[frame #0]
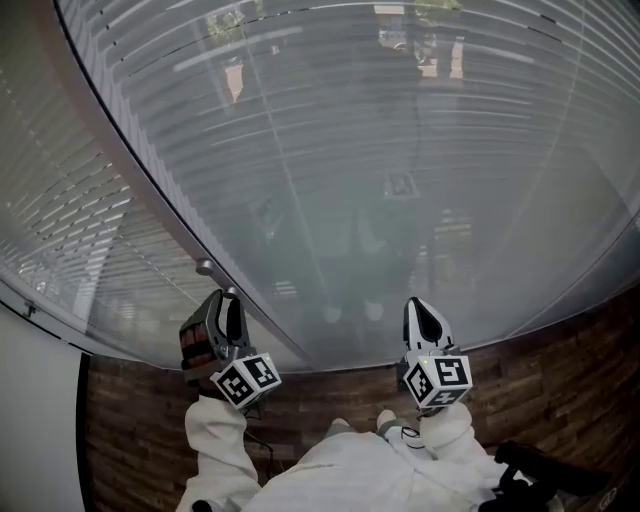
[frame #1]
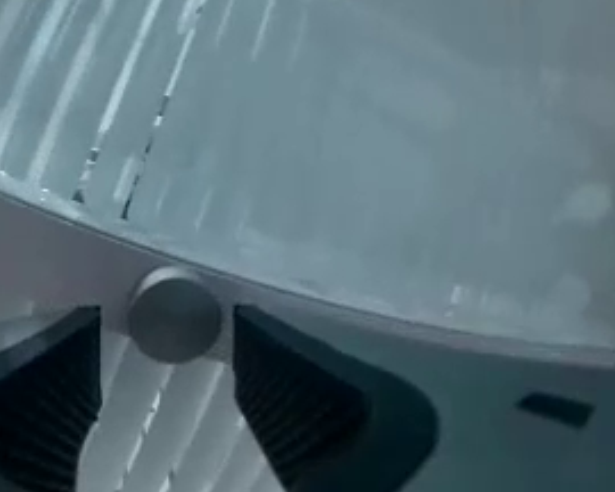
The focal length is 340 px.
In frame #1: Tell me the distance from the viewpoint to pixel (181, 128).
0.124m

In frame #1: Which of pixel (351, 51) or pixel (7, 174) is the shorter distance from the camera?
pixel (7, 174)

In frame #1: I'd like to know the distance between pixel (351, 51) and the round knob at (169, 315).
0.144m

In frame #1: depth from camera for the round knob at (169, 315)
0.113m

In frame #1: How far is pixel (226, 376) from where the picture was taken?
0.147m

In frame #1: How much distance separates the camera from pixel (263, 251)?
0.152m

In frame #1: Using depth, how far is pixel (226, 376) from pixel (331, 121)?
0.120m

